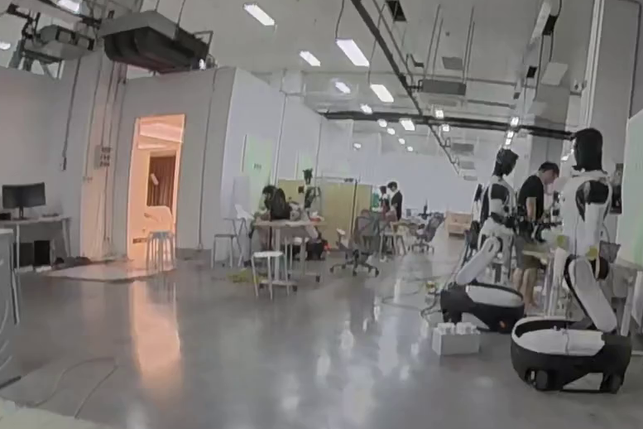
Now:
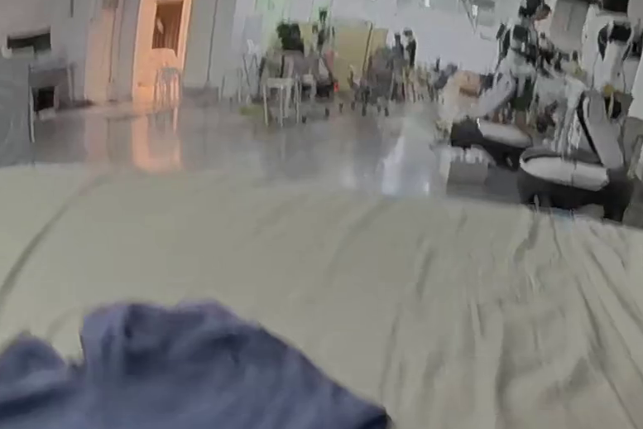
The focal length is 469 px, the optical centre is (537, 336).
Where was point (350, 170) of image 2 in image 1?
[344, 347]
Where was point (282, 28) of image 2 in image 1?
[268, 192]
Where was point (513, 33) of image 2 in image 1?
[491, 194]
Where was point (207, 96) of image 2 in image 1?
[200, 258]
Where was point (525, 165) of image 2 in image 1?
[518, 337]
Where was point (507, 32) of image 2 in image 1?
[486, 193]
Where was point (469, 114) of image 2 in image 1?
[458, 280]
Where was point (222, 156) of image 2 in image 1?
[212, 335]
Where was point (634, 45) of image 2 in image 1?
[613, 201]
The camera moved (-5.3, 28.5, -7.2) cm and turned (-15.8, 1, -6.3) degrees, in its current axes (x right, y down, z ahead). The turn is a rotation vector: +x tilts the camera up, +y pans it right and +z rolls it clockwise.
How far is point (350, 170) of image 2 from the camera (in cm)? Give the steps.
In image 1: (344, 347)
Lens distortion: too large to triangulate
Estimated depth ≈ 314.3 cm
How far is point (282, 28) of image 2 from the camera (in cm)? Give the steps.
In image 1: (268, 192)
Lens distortion: too large to triangulate
Estimated depth ≈ 465.6 cm
